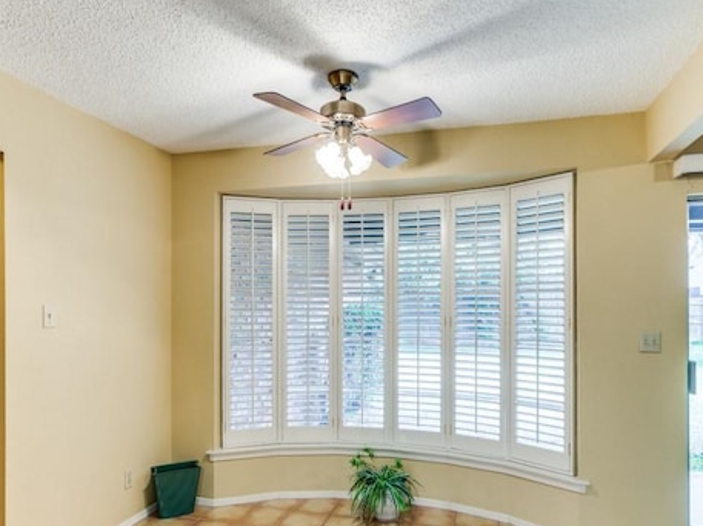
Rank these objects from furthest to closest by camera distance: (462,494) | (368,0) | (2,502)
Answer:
(462,494) → (2,502) → (368,0)

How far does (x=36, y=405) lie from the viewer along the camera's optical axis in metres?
2.51

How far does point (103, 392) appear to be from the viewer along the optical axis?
9.65 ft

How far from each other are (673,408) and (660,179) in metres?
1.30

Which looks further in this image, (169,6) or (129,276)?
(129,276)

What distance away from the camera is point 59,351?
2.67 meters

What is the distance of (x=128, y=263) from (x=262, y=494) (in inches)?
74.1

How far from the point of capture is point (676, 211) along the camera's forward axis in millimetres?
2709

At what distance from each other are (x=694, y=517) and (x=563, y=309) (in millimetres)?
1395

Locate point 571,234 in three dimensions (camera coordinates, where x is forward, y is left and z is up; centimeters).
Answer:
(293, -134, 17)

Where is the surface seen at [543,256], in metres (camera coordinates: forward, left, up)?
(3.04, -1.22, 0.04)

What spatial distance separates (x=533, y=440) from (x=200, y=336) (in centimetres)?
240

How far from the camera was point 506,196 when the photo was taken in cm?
326

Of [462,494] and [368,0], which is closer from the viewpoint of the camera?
[368,0]

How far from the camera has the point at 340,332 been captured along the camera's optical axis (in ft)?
11.8

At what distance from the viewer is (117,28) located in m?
2.09

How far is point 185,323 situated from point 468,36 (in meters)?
2.63

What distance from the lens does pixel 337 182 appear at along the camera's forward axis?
134 inches

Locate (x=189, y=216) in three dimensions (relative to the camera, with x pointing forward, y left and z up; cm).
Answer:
(361, 117, 33)

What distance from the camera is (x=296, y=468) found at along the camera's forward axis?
3.50m

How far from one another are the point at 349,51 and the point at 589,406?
2.35 m

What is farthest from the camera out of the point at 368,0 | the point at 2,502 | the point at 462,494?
the point at 462,494

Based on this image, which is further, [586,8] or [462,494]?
[462,494]
